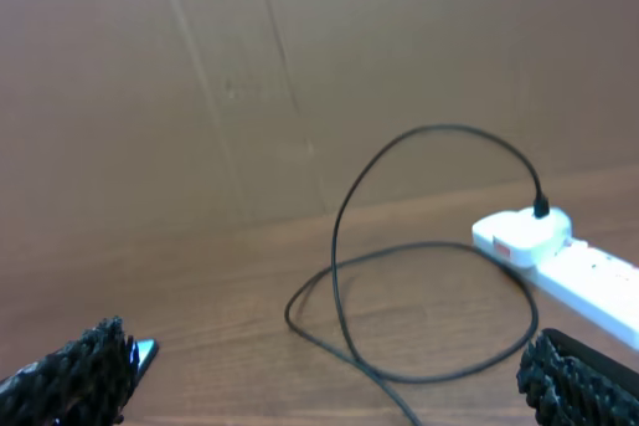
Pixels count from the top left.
### please estimate depth for the white adapter seen at (624,297)
12.4in

### Does the white adapter seen at (624,297) appear on the left or right relative to the tool tip?
right

